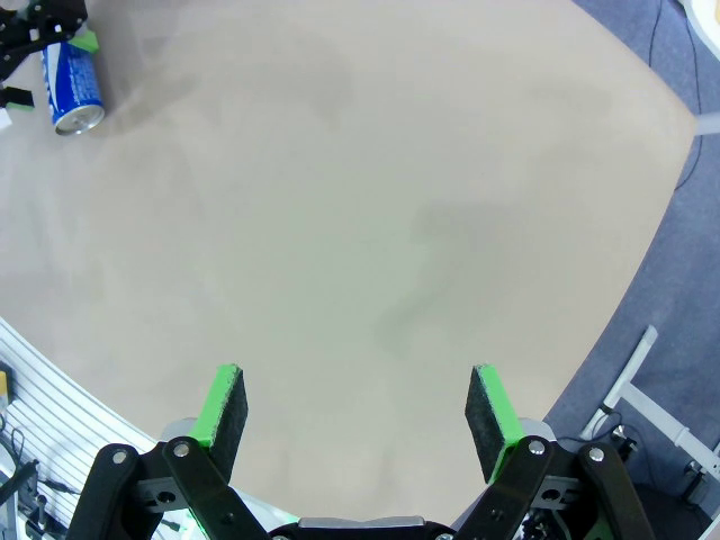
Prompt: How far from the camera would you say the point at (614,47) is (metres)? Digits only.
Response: 0.311

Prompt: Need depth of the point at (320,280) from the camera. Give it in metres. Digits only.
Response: 0.350

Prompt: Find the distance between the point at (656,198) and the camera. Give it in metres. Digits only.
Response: 0.341

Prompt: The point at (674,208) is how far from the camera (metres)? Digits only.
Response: 1.221

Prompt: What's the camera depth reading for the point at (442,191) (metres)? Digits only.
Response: 0.338

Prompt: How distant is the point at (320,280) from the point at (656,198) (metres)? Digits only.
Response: 0.358

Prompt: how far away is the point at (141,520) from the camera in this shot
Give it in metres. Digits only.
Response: 0.078

